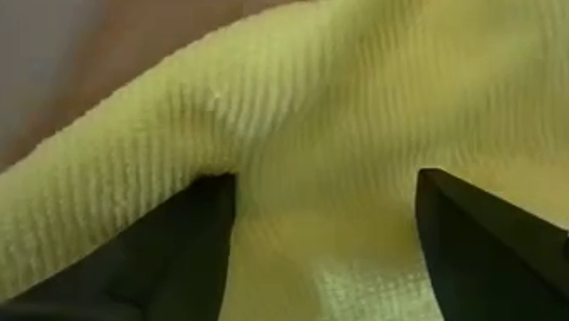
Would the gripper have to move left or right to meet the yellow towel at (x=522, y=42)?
From what I can see, right.
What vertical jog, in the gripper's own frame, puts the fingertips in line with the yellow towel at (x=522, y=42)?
Shift 2.7 centimeters up.
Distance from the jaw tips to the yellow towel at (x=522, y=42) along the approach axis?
The yellow towel at (x=522, y=42): 1.5 centimeters.
